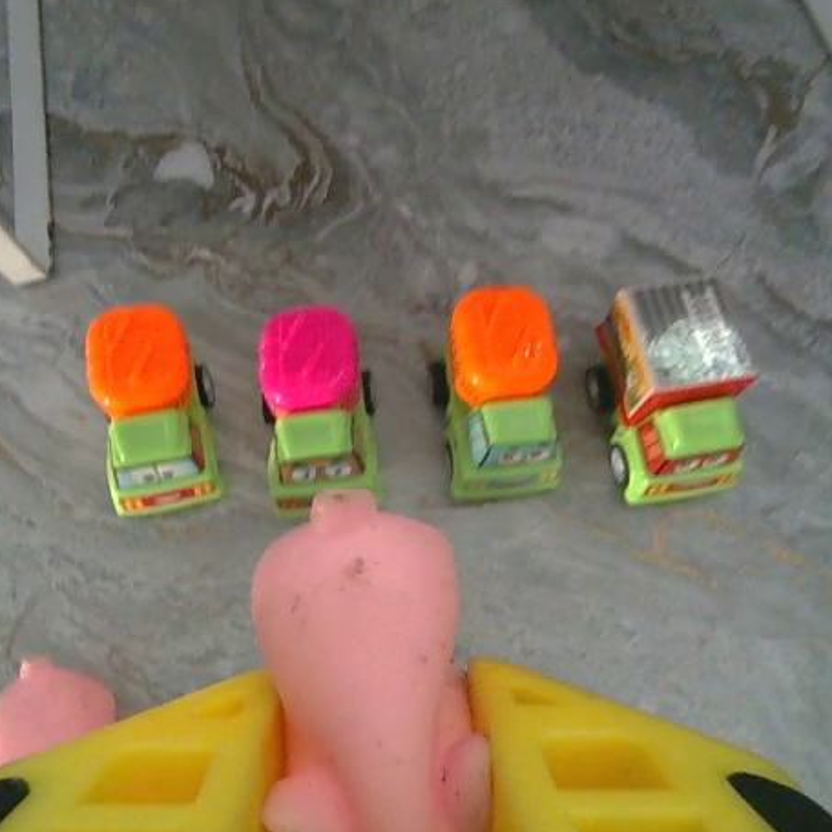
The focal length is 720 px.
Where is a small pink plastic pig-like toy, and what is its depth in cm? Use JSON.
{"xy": [385, 787], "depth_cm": 7.3}
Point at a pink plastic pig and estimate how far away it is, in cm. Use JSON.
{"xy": [52, 705], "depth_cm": 16.6}
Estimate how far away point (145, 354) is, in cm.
18.0
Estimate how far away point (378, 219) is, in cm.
23.1
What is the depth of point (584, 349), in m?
0.211
